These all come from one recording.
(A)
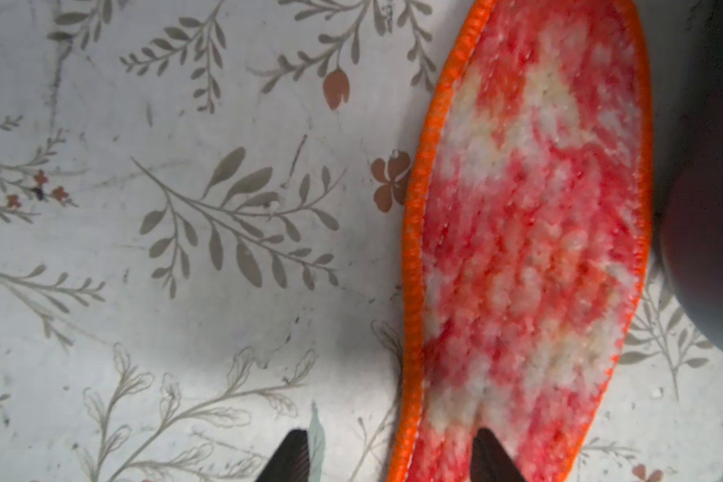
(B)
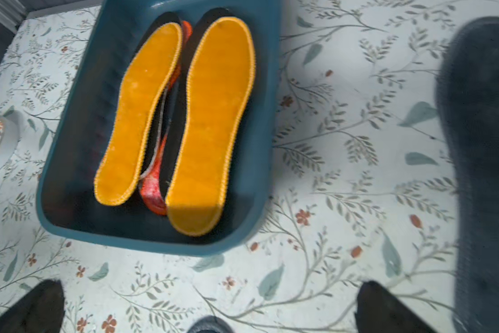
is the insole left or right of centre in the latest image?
left
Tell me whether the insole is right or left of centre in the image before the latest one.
right
